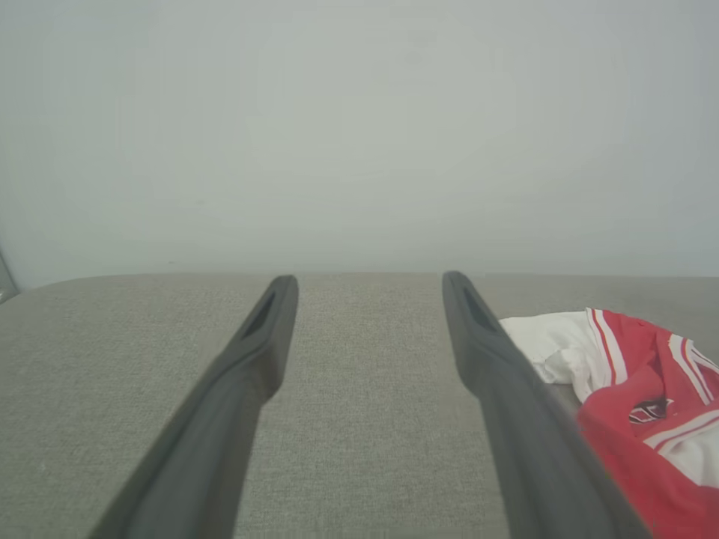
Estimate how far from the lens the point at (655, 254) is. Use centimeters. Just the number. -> 65.4
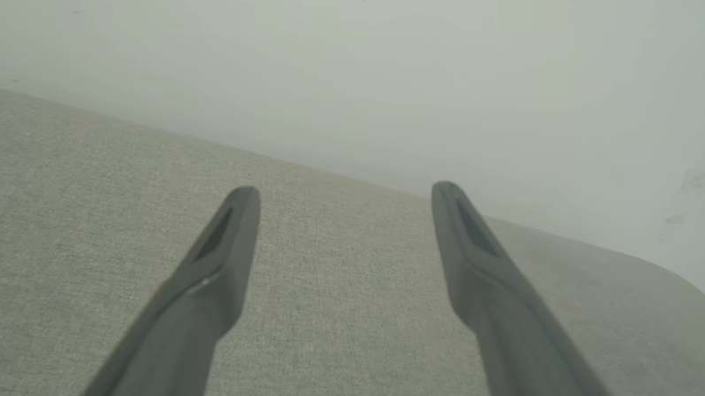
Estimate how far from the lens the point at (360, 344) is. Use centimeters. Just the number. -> 29.0
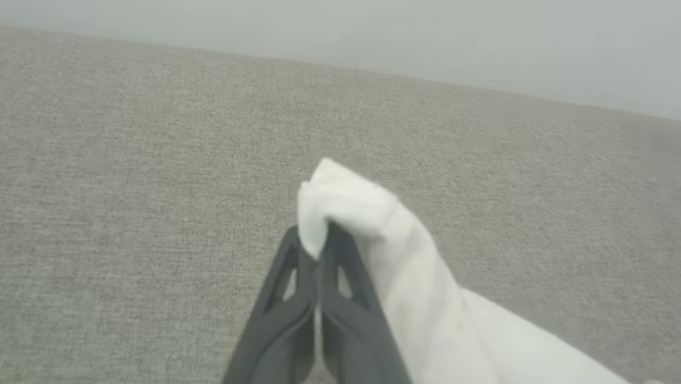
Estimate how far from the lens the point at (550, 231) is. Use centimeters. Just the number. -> 24.5
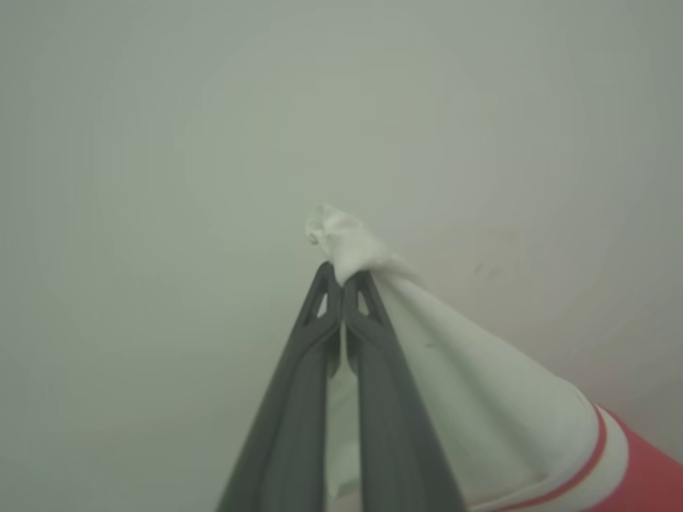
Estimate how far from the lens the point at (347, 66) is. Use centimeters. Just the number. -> 21.9
